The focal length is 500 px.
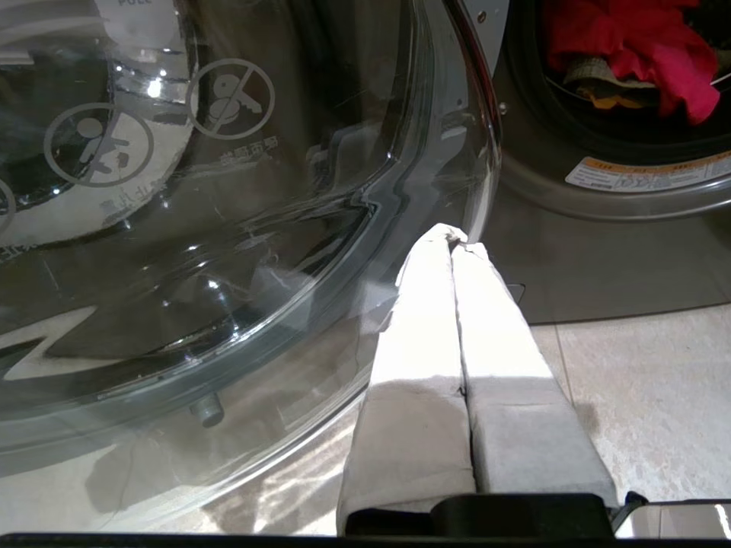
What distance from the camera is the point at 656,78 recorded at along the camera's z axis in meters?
0.547

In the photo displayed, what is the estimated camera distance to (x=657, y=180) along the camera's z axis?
0.585 metres

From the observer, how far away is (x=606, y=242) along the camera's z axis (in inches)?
25.29

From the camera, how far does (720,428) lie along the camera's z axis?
73.7 cm

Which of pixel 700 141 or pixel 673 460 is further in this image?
pixel 673 460

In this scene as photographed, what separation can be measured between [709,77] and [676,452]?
543 millimetres

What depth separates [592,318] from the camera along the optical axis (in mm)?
831

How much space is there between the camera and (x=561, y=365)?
0.807 meters

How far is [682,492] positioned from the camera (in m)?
0.685

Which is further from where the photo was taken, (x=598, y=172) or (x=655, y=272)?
(x=655, y=272)

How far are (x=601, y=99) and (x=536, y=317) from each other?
1.210 ft

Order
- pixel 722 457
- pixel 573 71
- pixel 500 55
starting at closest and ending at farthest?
1. pixel 500 55
2. pixel 573 71
3. pixel 722 457

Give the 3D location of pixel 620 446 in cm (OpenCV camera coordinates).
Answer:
(39.7, 26.8, 73.2)

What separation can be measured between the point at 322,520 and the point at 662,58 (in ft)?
2.439

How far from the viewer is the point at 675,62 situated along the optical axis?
534 mm

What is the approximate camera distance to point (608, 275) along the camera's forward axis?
715 mm

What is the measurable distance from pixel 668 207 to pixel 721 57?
20.2 cm

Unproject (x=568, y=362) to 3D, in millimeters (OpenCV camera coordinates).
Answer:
(344, 151, 812)

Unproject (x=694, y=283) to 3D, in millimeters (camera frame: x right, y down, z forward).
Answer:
(528, 15, 752)

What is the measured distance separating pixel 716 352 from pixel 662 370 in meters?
0.113

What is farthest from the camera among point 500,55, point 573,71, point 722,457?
point 722,457

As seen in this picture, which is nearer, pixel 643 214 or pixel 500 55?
pixel 500 55

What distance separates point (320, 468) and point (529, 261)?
0.439 metres
